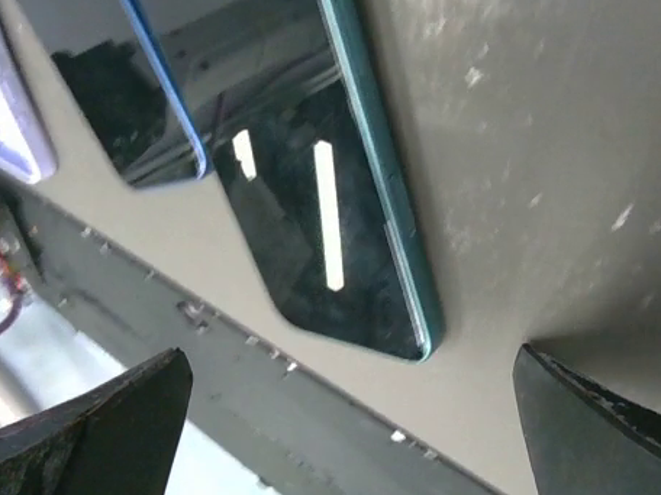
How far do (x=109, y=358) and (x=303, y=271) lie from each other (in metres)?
0.276

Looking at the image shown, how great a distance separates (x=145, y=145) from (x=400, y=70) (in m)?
0.113

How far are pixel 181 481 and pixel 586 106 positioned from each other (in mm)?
435

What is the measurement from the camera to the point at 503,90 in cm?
11.4

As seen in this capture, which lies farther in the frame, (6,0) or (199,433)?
(199,433)

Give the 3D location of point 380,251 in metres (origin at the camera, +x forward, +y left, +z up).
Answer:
(0.151, -0.013, -0.001)

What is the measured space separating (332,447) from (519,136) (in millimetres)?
171

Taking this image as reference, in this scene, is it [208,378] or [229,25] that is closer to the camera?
[229,25]

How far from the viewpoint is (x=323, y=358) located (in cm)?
21.5

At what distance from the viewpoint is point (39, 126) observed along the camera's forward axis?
28.0cm

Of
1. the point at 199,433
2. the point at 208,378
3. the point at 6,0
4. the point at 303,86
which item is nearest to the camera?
the point at 303,86

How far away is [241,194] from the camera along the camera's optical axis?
182mm

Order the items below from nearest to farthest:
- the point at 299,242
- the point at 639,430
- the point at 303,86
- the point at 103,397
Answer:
the point at 639,430 → the point at 103,397 → the point at 303,86 → the point at 299,242

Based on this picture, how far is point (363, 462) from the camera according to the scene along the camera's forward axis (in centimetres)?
23.0

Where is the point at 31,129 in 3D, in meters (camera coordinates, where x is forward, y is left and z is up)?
(0.278, 0.140, 0.055)

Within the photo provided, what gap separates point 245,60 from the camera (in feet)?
0.489

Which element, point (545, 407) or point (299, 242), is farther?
point (299, 242)

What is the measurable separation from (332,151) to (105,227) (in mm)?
189

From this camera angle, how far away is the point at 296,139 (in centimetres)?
15.1

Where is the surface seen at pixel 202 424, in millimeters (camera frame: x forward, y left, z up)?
(343, 77, -107)

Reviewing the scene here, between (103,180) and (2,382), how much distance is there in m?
0.614

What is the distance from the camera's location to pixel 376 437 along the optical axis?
21.5cm

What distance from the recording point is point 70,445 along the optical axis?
0.290 ft
